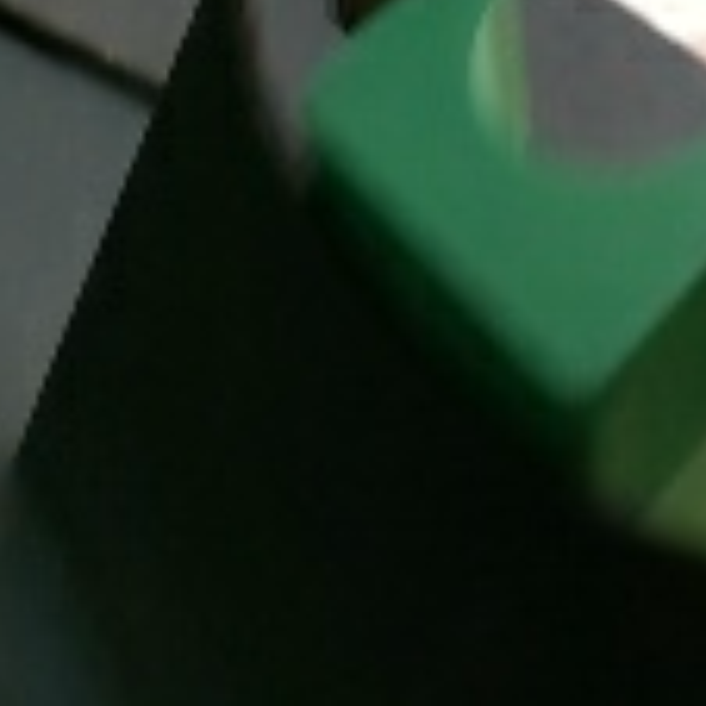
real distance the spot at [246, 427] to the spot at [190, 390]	1.3 centimetres
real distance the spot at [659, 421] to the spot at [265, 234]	6.0 centimetres
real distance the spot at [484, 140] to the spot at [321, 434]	3.6 centimetres
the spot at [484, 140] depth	12.7 centimetres
